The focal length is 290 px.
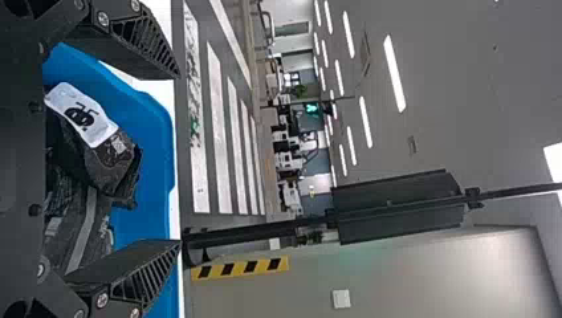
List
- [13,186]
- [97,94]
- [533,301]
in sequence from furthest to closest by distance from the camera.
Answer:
1. [533,301]
2. [97,94]
3. [13,186]

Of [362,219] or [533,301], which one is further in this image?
[533,301]

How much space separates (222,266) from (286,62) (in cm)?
678.8

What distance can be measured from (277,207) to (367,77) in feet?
12.652

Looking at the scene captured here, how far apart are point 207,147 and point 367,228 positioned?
81.23 inches

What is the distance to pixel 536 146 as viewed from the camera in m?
2.116

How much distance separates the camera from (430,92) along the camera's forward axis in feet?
11.698

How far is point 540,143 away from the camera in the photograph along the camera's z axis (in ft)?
6.823

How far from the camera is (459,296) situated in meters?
2.094

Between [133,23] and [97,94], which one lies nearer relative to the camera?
[133,23]

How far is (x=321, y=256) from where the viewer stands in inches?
88.51

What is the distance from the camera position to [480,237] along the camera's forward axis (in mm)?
2148

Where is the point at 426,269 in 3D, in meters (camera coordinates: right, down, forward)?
(1.058, 0.843, 2.150)

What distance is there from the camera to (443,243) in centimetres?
217.1

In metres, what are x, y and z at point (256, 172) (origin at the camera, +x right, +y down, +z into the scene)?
(-0.603, 0.317, 6.001)

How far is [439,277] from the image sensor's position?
6.991ft

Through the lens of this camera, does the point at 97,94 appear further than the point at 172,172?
No

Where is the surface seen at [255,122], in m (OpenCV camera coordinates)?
(-0.710, -0.824, 6.754)

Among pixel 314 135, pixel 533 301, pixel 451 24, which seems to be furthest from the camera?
pixel 314 135

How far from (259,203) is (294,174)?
10.307 feet

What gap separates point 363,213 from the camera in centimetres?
157.7

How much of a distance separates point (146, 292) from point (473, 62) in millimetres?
3290

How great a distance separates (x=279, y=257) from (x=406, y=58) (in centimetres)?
337.5
